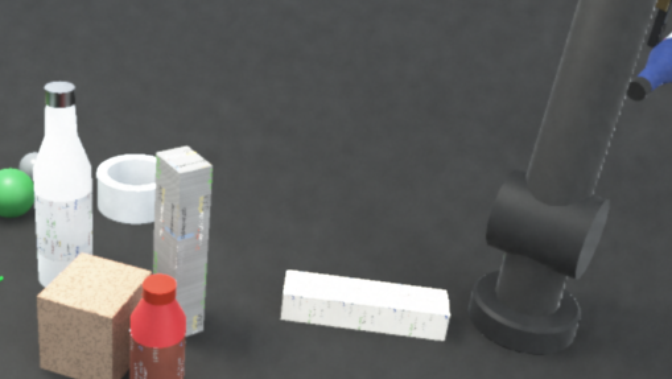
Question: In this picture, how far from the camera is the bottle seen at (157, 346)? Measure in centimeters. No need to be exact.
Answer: 76

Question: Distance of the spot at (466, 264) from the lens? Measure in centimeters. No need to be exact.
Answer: 110

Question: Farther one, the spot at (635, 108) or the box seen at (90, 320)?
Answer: spot at (635, 108)

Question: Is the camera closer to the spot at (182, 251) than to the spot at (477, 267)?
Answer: Yes

